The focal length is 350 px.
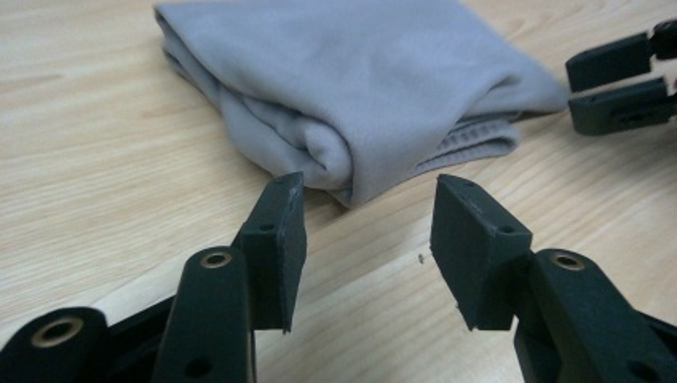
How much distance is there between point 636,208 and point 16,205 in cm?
30.5

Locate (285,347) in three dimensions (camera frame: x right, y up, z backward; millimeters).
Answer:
(-20, -58, -130)

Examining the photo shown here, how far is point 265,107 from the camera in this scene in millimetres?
153

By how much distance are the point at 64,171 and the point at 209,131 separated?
0.070 meters

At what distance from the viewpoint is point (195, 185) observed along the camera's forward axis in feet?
0.552

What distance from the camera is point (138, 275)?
14.0 centimetres

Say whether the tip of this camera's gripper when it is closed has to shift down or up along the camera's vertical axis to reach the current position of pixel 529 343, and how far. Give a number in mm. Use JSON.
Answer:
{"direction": "down", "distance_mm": 23}

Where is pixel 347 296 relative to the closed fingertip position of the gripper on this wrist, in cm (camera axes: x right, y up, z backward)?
(-0.6, -3.6, -3.0)

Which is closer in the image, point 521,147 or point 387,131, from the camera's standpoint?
point 387,131

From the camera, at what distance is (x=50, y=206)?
0.508 ft

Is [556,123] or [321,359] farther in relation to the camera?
[556,123]

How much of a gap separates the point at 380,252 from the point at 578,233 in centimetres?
10.3

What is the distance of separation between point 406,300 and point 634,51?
0.195m

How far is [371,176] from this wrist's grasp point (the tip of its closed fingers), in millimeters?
34

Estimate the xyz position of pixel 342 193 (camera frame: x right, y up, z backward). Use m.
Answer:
(0.002, -0.001, -0.154)

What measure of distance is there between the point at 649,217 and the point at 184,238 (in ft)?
0.766

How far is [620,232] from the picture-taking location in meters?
0.174

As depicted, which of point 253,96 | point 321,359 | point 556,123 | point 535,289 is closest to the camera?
point 535,289

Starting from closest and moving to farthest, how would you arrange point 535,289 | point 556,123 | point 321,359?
point 535,289 → point 321,359 → point 556,123

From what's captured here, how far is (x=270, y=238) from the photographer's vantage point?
0.073m

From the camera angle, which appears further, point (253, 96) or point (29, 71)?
point (29, 71)

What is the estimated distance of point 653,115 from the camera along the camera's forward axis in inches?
6.70

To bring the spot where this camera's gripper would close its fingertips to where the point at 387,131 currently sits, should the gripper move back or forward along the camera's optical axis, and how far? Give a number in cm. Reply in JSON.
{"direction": "forward", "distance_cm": 2.4}

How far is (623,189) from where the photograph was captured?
19.2 centimetres

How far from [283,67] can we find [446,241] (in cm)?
10.5

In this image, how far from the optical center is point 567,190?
188mm

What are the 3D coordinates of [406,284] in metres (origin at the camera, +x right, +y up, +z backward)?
(0.029, -0.040, -0.149)
